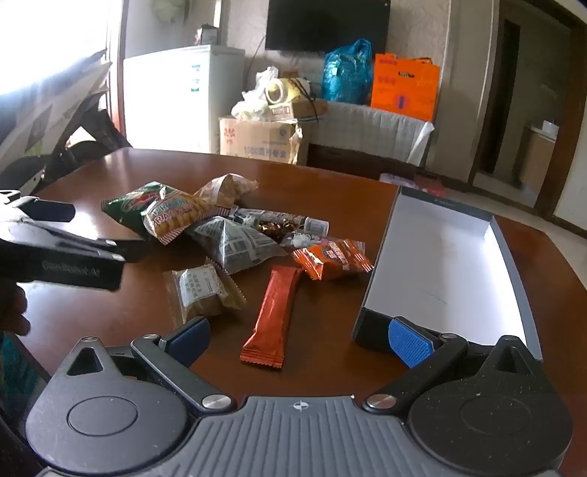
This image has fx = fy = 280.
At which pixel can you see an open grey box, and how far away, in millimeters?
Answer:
<444, 272>, 304 mm
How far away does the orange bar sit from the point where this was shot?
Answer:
239 mm
